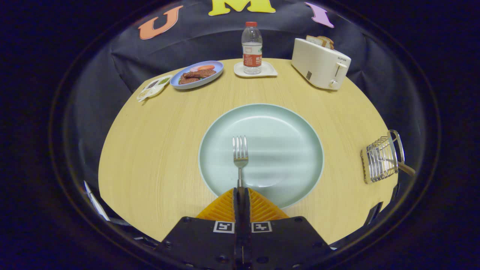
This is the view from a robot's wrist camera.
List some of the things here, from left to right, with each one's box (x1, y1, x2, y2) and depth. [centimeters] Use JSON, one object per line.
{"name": "blue plate", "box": [170, 61, 224, 90], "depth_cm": 38.1}
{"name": "cooked steak", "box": [183, 69, 216, 78], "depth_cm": 33.8}
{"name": "light green plate", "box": [199, 104, 324, 208], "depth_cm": 19.4}
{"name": "white tray", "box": [234, 61, 278, 77], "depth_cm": 36.9}

